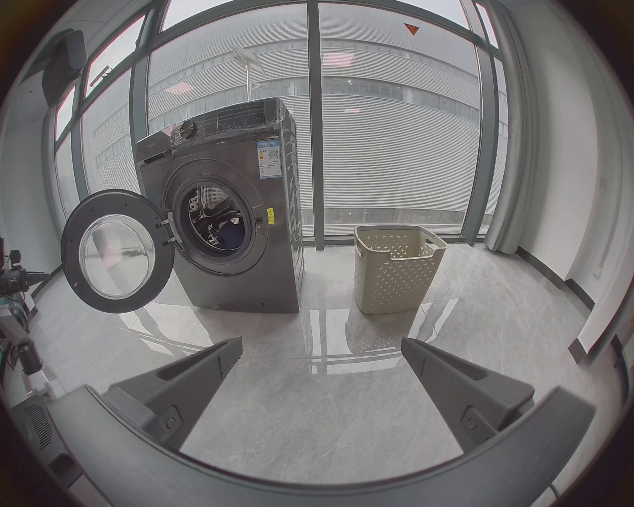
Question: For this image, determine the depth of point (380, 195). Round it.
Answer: Approximately 124 centimeters

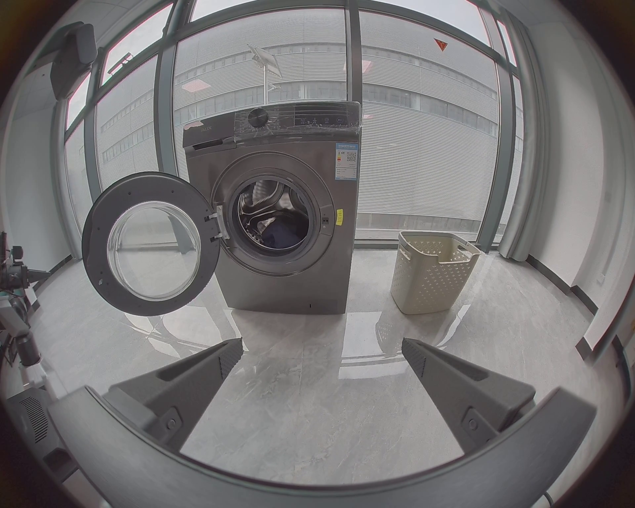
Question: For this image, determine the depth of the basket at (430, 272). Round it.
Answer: Approximately 63 centimeters

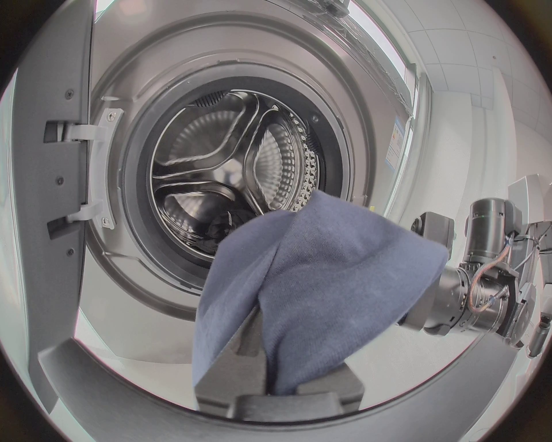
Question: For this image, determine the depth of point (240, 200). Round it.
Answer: Approximately 46 centimeters

